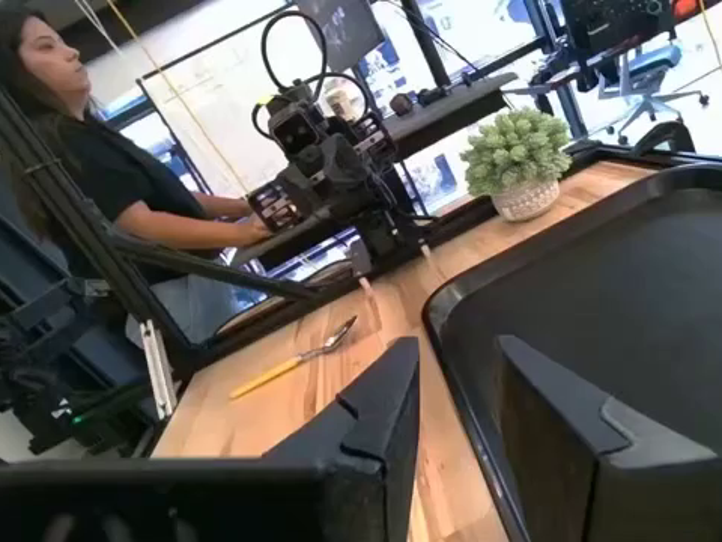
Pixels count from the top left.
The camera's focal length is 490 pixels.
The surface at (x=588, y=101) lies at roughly 335.5 centimetres from the camera.
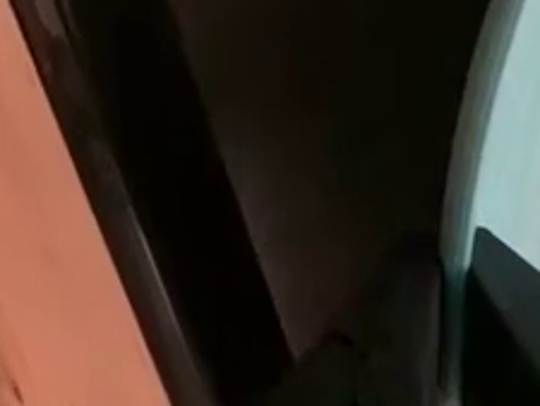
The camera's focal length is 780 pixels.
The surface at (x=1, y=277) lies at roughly 18.1 centimetres from the camera.
